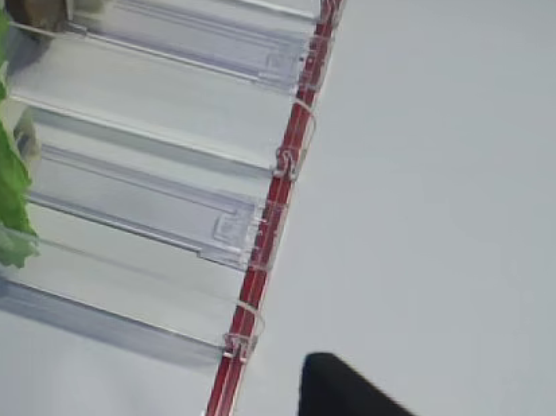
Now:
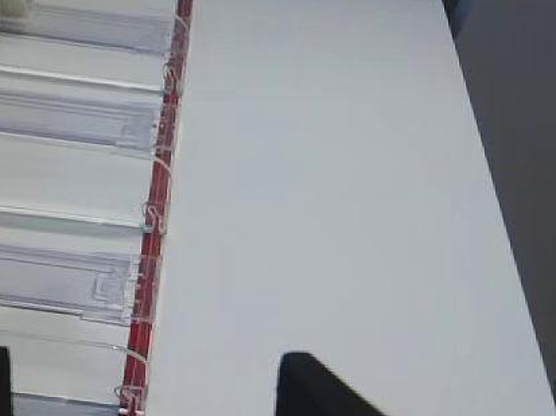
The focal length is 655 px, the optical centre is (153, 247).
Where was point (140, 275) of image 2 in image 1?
[263, 221]
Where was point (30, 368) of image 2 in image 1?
[143, 297]
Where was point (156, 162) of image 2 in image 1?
[296, 103]
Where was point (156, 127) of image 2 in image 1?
[303, 61]
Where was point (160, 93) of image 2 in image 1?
[314, 22]
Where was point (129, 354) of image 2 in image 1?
[239, 305]
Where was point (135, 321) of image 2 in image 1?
[251, 267]
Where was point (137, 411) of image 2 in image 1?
[242, 358]
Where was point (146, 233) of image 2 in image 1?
[275, 177]
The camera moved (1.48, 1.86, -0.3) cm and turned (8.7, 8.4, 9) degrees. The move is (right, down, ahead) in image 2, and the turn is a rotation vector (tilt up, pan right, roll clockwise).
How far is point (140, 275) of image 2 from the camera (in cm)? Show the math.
Same point in image 1: (263, 221)
Lens distortion: small
Corrected for the turn = (263, 221) rotated by (-8.7, -8.4, -9) degrees = (169, 311)
Shift in y = 311 − 275 = 36 px
Pixels from centre = 311 − 247 = 64 px
Depth = (focal length × move down − pixels from centre × move ahead) / shift = (655 × 1.86 − 64 × (-0.3)) / 36 = (1218.3 − (-19.2)) / 36 = 1237.5 / 36 = 34.4 cm
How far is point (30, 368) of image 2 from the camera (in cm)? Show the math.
Same point in image 1: (143, 297)
Lens distortion: small
Corrected for the turn = (143, 297) rotated by (-8.7, -8.4, -9) degrees = (61, 409)
Shift in y = 409 − 368 = 41 px
Pixels from centre = 409 − 247 = 162 px
Depth = (focal length × move down − pixels from centre × move ahead) / shift = (655 × 1.86 − 162 × (-0.3)) / 41 = (1218.3 − (-48.6)) / 41 = 1266.9 / 41 = 30.9 cm
